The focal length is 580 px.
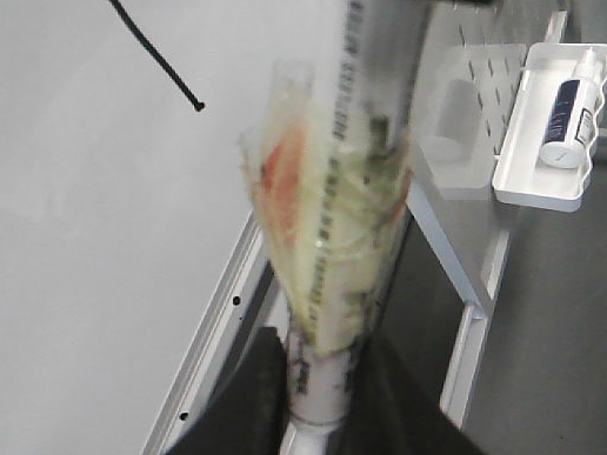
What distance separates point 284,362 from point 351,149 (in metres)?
0.042

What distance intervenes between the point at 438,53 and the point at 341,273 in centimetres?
37.0

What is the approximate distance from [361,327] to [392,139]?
0.112 ft

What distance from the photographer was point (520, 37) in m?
0.627

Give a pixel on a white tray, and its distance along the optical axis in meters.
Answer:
[517,161], 0.603 meters

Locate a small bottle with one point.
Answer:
(566,113)

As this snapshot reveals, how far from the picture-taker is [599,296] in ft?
3.176

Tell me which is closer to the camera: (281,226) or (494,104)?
(281,226)

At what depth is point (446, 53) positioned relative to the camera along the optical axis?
0.432 m

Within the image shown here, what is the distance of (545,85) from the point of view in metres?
0.636

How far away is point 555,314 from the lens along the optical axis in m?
0.981

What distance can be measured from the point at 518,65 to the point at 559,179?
0.143m

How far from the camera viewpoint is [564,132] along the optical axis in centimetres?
57.1

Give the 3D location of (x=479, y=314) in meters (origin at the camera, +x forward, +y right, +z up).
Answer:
(0.596, 0.181, -0.089)

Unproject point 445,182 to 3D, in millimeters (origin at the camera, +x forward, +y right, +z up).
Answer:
(458, 113, 36)

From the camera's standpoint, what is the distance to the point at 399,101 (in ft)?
0.238

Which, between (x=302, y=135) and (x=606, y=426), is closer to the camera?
(x=302, y=135)

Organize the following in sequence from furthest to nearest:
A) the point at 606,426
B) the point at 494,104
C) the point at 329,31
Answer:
the point at 606,426 → the point at 494,104 → the point at 329,31

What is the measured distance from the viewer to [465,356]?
1.895 feet
